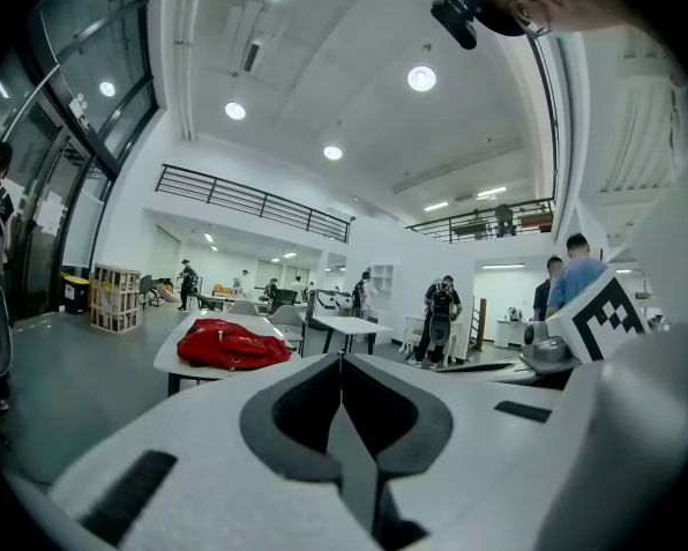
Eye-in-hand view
- Which sits further from the lens, point column 425, row 146 or point column 225, row 125?
- point column 425, row 146
- What's the distance from my viewpoint to point column 379, row 255? I need it in m.
- 4.77 metres
- What's the z-distance of point column 373, row 315 from the camera? I need it in m.
- 3.91 metres
- which of point column 255, row 185 and point column 363, row 155 does the camera see from farther away
- point column 363, row 155
- I'd like to know the distance between point column 373, row 315 and point column 379, row 255. I need it in m.
- 1.73 metres
- Give the depth of point column 410, row 362 relative to the camera. I need it in m.
- 2.76 metres
- Estimate the distance that separates point column 363, row 155 and point column 225, row 125. I need it in m.
- 4.57 metres
